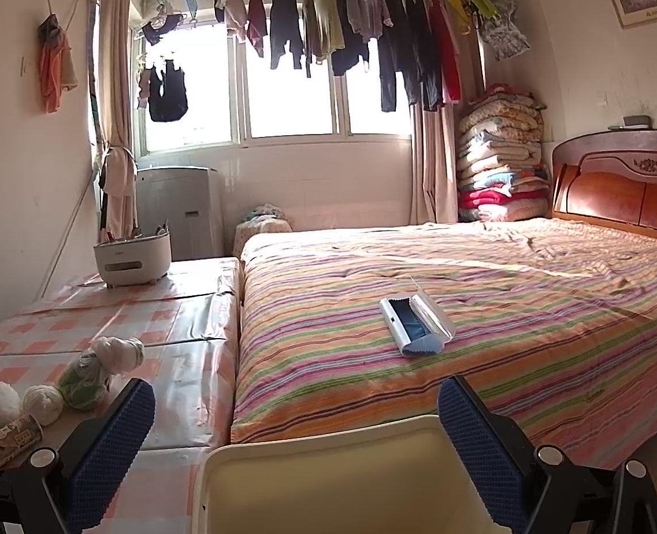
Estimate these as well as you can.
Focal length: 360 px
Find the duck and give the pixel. I don't see the duck anywhere in the frame.
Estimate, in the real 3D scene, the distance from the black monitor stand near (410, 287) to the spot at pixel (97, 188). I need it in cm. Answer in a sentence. I'd need a view that shows the black monitor stand, and this one doesn't.
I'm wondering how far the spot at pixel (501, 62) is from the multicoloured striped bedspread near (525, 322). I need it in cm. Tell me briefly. approx 301.5 centimetres
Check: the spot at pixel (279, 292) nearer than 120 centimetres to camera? yep
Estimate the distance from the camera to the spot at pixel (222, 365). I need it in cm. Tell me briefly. Close to 42.8 centimetres.
